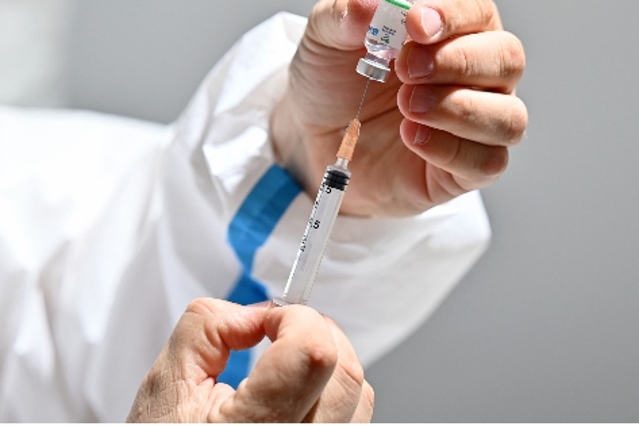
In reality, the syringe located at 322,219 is 0.009 m wide.
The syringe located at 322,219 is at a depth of 0.485 m.
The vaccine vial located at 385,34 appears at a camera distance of 0.466 m.
